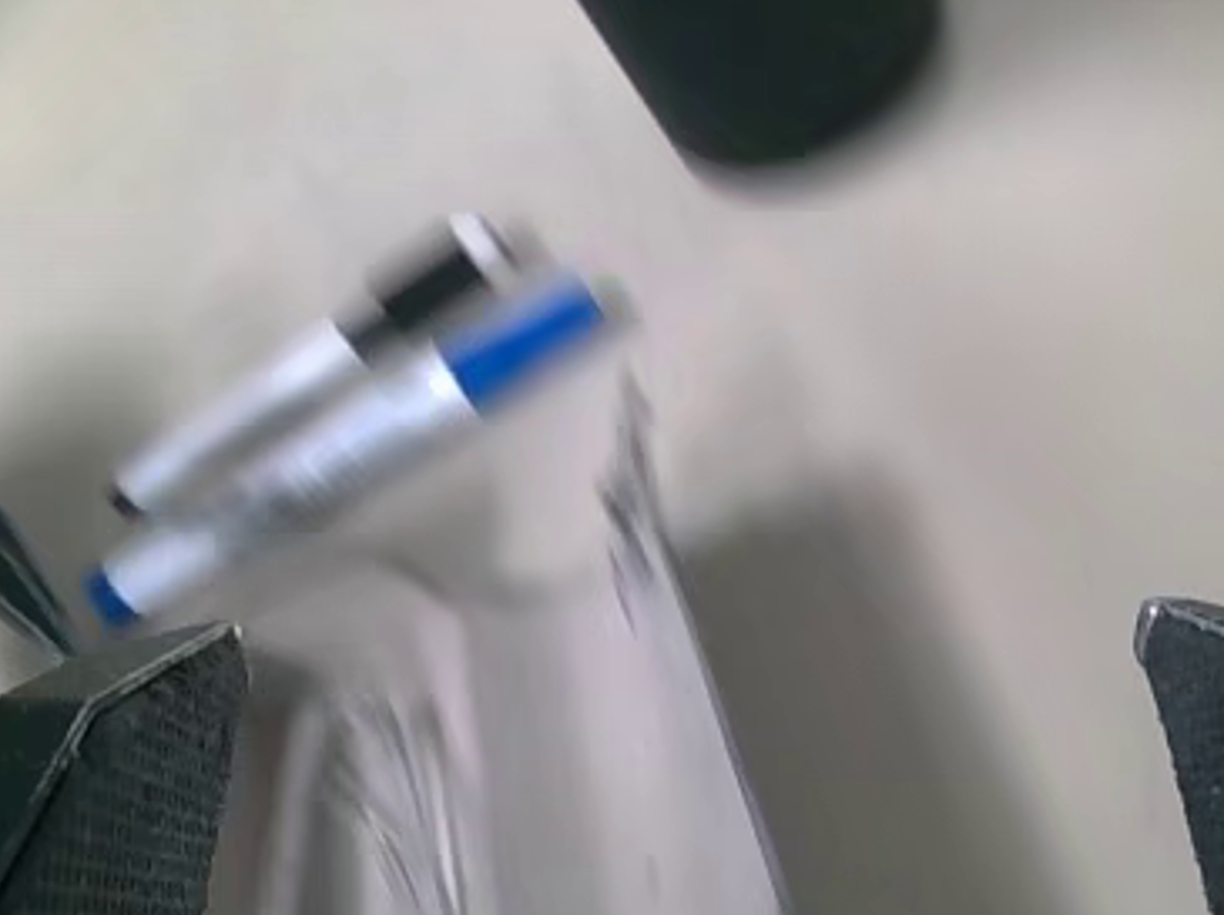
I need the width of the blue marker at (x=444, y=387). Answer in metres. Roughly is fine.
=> about 0.02 metres
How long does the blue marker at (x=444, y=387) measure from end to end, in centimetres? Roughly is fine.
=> about 13 centimetres
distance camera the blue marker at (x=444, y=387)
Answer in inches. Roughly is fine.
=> about 11 inches
